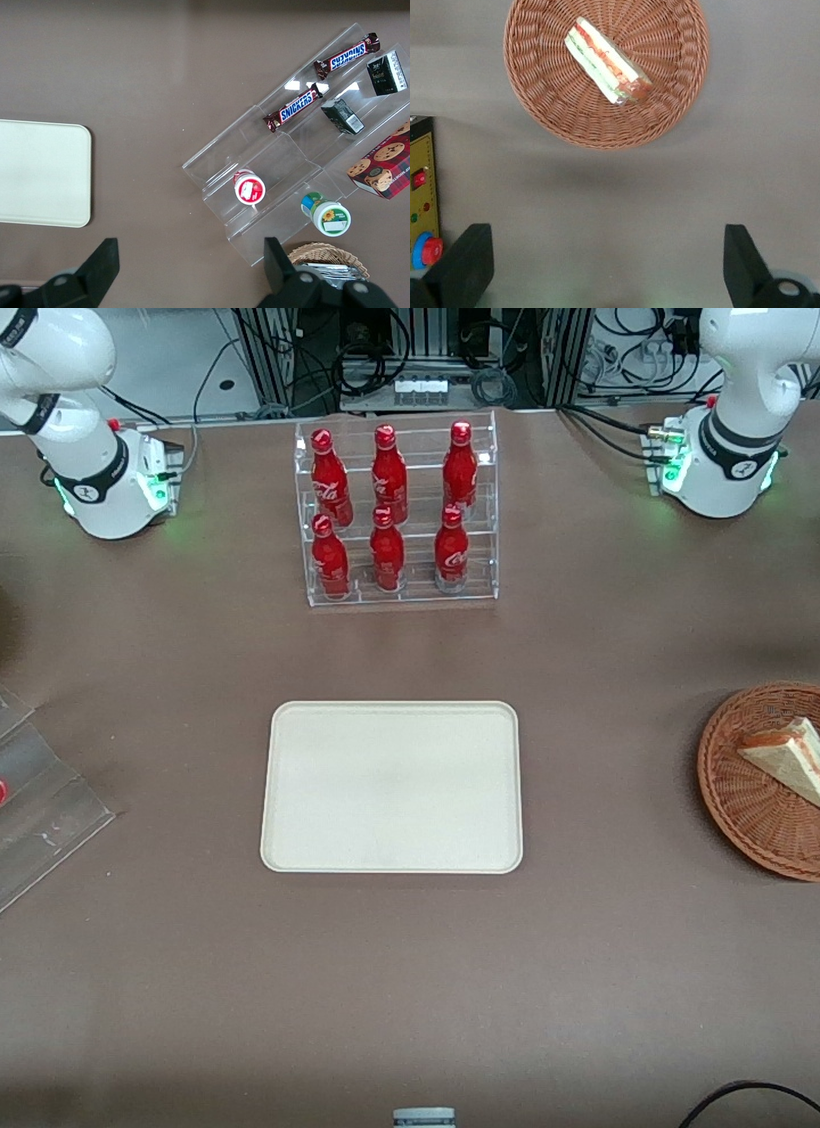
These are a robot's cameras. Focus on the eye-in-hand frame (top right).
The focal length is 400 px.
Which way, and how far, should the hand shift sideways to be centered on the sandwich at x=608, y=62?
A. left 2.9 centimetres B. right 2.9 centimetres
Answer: A
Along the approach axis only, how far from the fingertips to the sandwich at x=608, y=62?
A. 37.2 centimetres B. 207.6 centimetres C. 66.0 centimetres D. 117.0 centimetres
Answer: A
